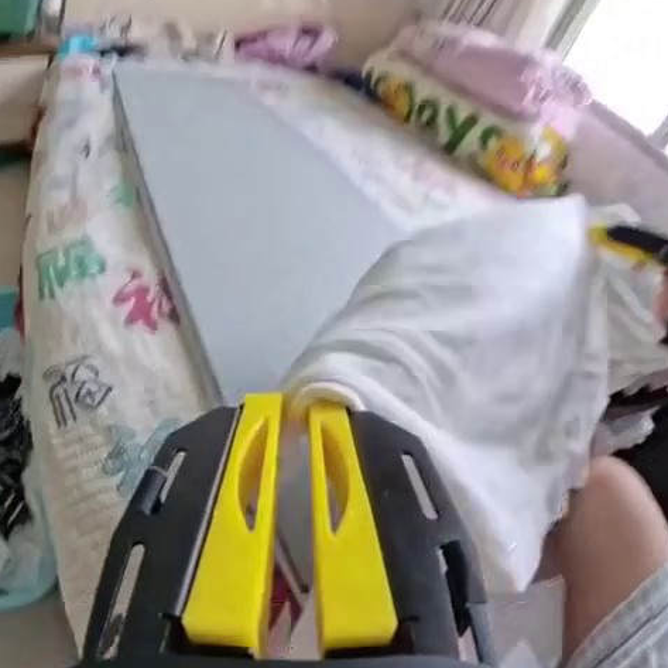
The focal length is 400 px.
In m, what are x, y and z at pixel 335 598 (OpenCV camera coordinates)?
(0.001, 0.046, 0.060)

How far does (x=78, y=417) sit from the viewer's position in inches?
12.41

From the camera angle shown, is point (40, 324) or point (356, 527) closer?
point (356, 527)

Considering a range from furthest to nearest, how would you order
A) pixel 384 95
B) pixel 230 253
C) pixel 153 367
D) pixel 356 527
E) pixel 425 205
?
pixel 384 95 > pixel 425 205 > pixel 230 253 > pixel 153 367 > pixel 356 527

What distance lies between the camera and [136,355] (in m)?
0.380

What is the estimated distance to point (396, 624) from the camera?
56 millimetres

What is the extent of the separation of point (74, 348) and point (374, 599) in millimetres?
413

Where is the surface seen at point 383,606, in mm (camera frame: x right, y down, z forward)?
(10, 47, 59)

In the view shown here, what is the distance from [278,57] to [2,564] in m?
2.152

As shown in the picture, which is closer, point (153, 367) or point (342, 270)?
point (153, 367)

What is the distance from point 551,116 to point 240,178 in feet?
4.433

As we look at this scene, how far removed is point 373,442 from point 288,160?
2.829ft

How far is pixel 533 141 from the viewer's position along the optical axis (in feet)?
4.373

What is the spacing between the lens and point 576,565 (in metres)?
0.455

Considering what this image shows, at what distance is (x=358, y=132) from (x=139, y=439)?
1.297 m

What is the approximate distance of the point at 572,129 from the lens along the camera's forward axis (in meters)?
1.443

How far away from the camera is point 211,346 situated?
0.403 metres

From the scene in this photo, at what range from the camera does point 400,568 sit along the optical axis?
6.6 cm

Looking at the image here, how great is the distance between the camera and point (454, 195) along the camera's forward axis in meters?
1.174

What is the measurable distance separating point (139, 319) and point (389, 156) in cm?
105.6

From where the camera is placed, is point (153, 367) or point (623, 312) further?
point (623, 312)

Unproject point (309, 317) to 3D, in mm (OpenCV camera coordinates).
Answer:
(-30, -22, 496)

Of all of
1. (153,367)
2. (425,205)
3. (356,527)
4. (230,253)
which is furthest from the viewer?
(425,205)
